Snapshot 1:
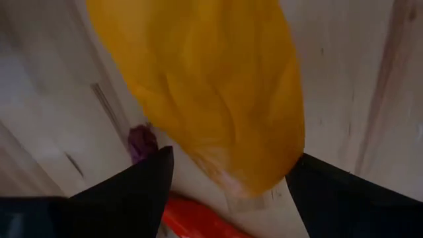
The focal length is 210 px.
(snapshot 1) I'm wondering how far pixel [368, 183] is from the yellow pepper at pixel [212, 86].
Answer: That's roughly 2.3 inches.
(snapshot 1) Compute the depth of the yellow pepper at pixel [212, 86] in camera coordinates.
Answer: Roughly 2.7 inches from the viewpoint.
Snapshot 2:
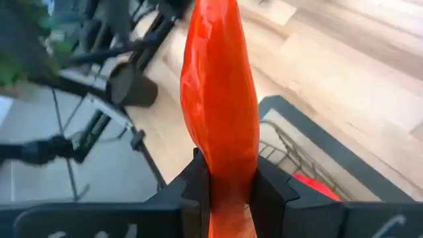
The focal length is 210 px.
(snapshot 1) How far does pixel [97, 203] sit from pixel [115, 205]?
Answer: Around 0.3 inches.
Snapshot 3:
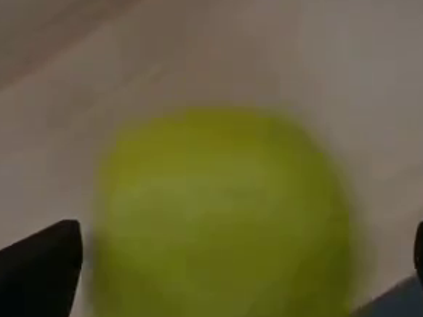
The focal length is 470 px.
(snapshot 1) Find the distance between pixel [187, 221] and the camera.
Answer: Maybe 5.8 inches.
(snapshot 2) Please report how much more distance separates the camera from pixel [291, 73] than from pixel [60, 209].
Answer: Depth difference is 14.0 inches.
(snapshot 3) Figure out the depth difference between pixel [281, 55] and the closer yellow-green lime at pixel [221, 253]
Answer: Depth difference is 1.3 inches.
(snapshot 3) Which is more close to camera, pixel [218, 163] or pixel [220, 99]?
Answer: Pixel [218, 163] is closer.
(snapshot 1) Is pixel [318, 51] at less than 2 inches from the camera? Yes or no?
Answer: No
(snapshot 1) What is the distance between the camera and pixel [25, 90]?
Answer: Roughly 4.4 inches from the viewpoint.
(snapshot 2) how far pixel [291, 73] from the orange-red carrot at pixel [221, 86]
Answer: ~14.1 inches
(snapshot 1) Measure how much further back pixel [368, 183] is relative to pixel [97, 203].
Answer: Something like 0.8 inches.
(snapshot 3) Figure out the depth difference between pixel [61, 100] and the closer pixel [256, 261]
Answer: Pixel [61, 100] is farther by 1.2 inches.
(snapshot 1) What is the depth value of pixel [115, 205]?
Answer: Around 2.1 inches.
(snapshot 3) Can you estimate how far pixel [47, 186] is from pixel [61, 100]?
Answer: About 1.1 inches, straight-line.
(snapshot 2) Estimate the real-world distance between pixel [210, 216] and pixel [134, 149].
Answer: That's roughly 21.8 inches.
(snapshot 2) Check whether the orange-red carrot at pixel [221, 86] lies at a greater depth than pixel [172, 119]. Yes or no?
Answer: No
